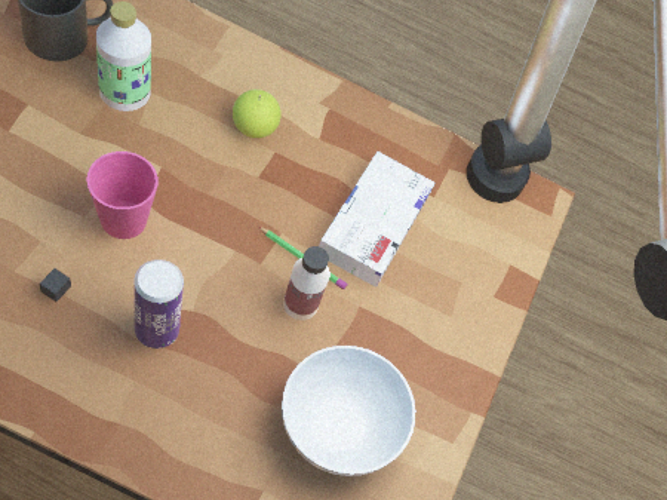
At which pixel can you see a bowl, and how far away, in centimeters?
(349, 410), 118.9 centimeters

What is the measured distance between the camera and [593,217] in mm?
2502

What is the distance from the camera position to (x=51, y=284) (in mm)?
1182

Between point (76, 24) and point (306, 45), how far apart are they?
132.8cm

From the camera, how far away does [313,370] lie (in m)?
1.17

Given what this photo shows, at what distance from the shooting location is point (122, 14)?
1.23 meters

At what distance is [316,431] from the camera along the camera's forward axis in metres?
1.17

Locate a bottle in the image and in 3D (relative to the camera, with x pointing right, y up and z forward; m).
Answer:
(123, 60), at (-0.261, 0.236, 1.257)

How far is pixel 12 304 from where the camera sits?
3.888ft

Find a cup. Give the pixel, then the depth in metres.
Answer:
(122, 190), 1.259 metres

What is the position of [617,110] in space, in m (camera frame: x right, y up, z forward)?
(0.780, 0.383, 2.693)

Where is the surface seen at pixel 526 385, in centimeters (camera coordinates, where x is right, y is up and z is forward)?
(44.5, -31.0, 223.5)

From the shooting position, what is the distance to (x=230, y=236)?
1.28 meters

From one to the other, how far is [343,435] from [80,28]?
643 millimetres

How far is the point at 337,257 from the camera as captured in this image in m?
1.27
